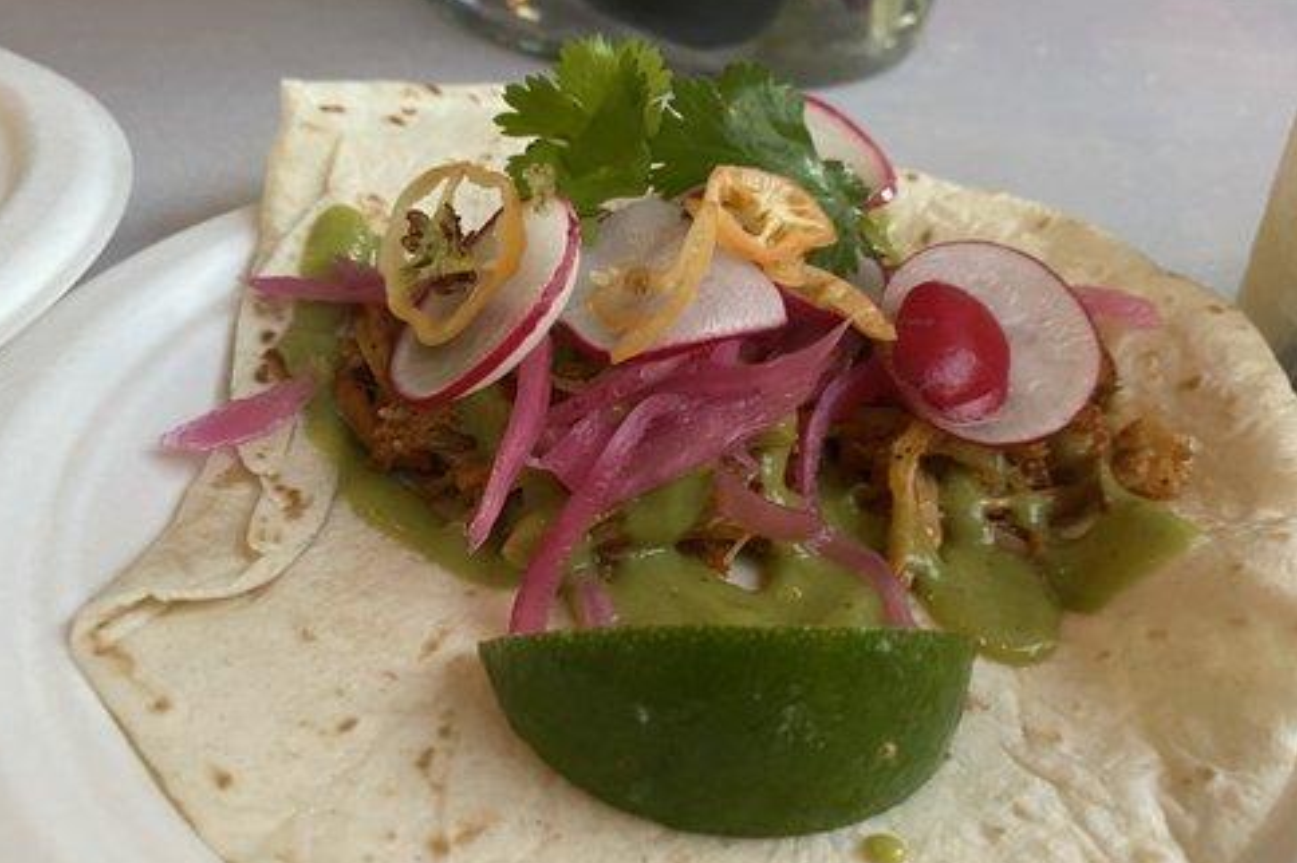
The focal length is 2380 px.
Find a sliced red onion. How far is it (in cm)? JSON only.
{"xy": [582, 515], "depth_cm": 27.6}
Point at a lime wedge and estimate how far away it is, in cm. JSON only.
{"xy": [738, 716], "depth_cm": 24.3}
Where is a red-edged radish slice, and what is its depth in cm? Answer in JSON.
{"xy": [1027, 336], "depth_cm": 29.9}
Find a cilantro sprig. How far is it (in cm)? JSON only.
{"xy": [673, 138], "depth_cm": 29.8}
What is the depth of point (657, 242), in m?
0.29
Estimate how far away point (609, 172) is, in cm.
29.8
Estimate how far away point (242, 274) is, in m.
0.31
